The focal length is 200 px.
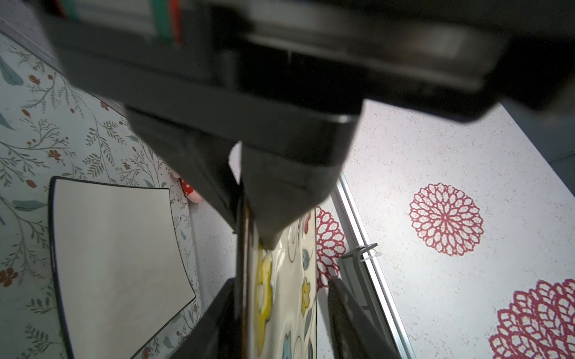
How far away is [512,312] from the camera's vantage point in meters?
0.445

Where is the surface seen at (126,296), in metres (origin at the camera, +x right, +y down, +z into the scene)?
(-0.206, 0.148, 0.260)

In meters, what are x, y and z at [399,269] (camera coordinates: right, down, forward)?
(0.279, 0.218, 0.493)

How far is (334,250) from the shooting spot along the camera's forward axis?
52.4 centimetres

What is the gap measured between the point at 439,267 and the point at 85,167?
725mm

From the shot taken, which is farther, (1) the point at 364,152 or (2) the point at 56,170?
(1) the point at 364,152

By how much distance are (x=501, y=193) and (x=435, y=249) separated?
0.749 feet

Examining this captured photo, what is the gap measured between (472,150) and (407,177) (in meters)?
0.196

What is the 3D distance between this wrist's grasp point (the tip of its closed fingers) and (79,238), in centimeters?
26.8

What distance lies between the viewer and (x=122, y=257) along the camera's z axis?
272mm

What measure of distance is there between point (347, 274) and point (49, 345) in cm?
42.7

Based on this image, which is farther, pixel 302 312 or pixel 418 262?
pixel 418 262

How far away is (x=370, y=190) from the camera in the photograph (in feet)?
1.823

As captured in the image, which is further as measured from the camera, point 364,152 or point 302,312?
point 364,152

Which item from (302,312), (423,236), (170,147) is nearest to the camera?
(170,147)

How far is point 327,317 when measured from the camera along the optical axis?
48.5 cm

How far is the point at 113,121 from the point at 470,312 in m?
0.834

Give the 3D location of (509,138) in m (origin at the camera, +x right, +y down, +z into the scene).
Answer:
(0.621, -0.094, 0.556)

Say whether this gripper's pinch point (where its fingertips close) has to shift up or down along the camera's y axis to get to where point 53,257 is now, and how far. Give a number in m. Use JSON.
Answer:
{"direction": "down", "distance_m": 0.027}

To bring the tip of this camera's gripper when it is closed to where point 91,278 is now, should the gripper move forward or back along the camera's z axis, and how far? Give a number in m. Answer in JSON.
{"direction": "forward", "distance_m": 0.131}

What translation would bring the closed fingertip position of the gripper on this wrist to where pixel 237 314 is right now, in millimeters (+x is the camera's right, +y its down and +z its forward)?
(-15, -7, -27)

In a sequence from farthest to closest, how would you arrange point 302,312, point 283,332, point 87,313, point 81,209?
1. point 81,209
2. point 87,313
3. point 302,312
4. point 283,332

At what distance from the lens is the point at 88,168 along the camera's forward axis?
299 mm

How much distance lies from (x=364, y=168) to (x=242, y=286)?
563 millimetres

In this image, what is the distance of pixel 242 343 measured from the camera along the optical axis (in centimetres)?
6.5

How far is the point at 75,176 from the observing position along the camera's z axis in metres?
0.276

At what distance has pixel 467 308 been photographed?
45.6 cm
